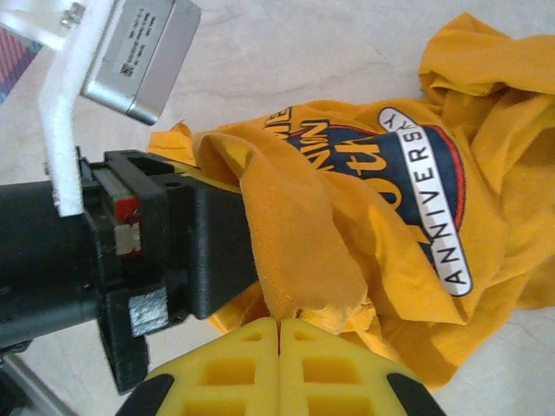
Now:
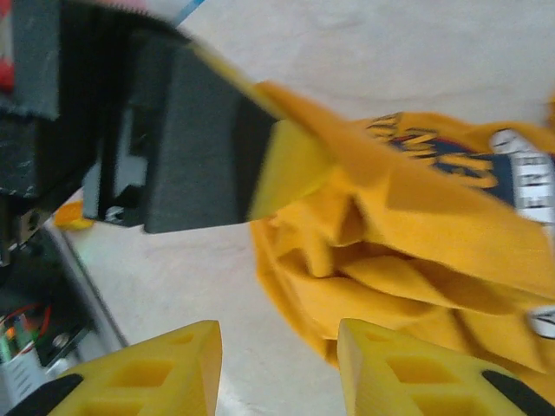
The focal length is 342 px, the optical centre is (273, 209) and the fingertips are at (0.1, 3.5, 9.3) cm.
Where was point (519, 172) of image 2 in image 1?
[403, 150]
